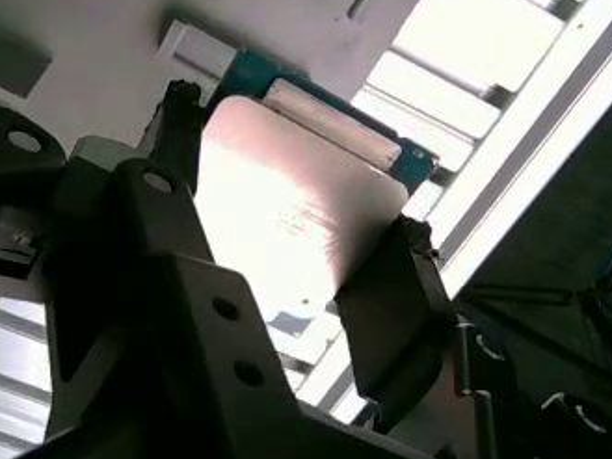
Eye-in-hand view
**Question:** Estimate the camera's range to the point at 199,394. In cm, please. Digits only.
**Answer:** 7.3

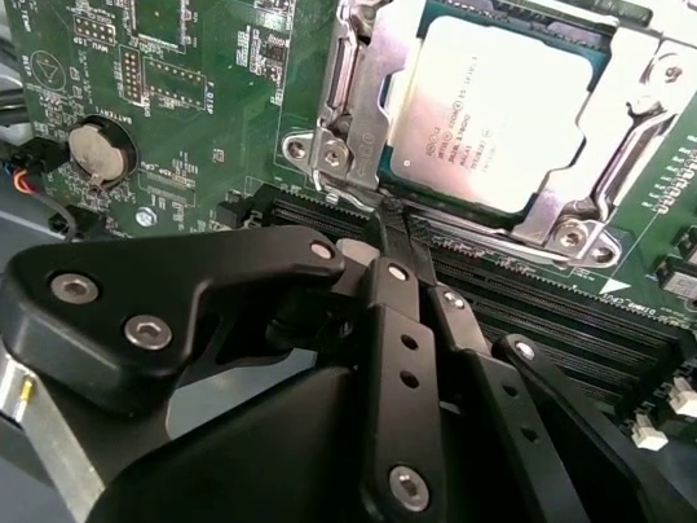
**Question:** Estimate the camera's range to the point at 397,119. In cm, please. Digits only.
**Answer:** 13.2

